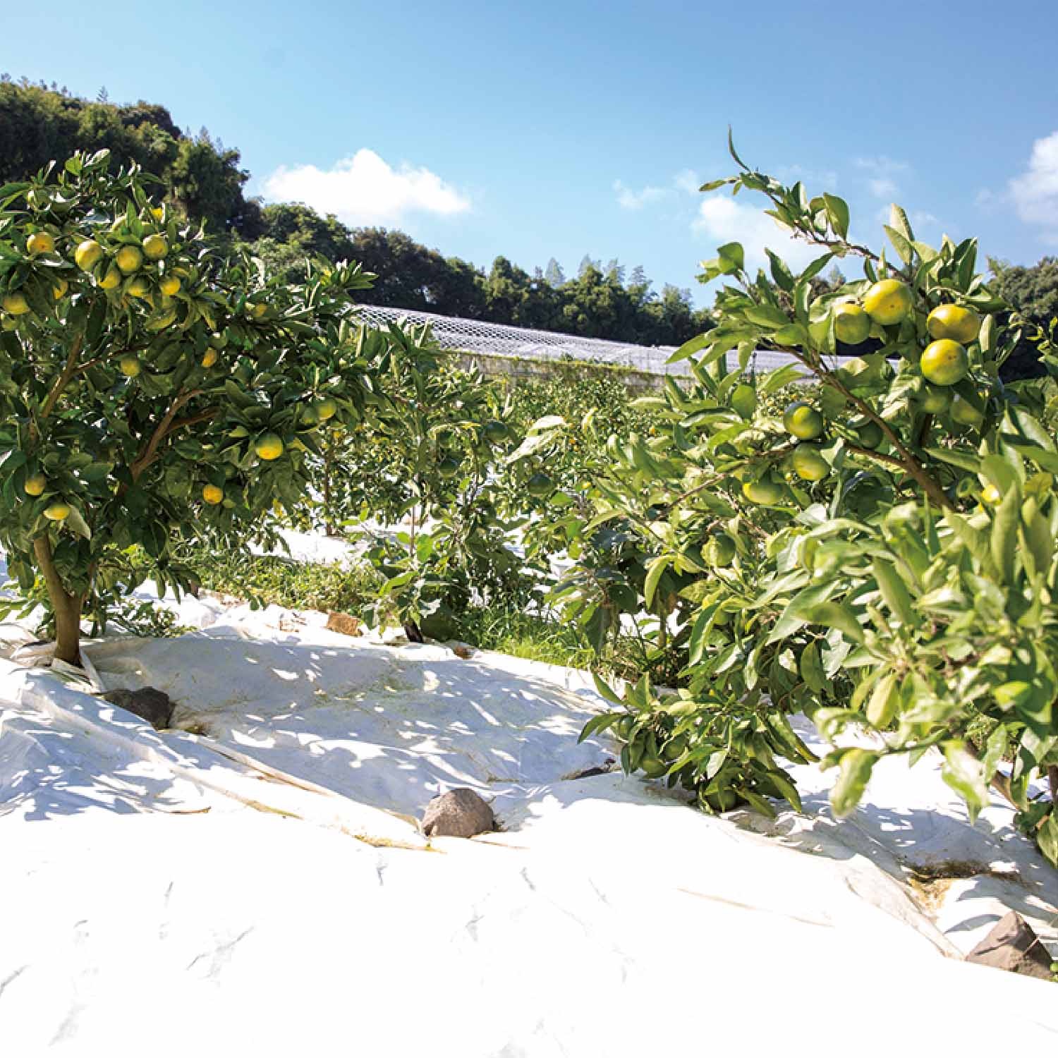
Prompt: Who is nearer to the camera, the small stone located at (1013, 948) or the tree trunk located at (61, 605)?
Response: Comparing the small stone located at (1013, 948) with the tree trunk located at (61, 605), the nearer to the camera is the small stone.

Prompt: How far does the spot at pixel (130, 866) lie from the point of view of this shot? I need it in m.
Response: The spot at pixel (130, 866) has a depth from the camera of 2.81 meters.

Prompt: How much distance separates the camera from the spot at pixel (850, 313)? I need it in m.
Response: The scene depth at the spot at pixel (850, 313) is 2.55 meters.

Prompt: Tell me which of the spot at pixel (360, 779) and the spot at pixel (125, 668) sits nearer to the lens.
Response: Checking the spot at pixel (360, 779) against the spot at pixel (125, 668), the one with less depth is the spot at pixel (360, 779).

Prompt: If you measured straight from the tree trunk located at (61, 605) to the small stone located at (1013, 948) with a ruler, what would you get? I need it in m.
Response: Going straight from the tree trunk located at (61, 605) to the small stone located at (1013, 948) covers 3.06 meters.

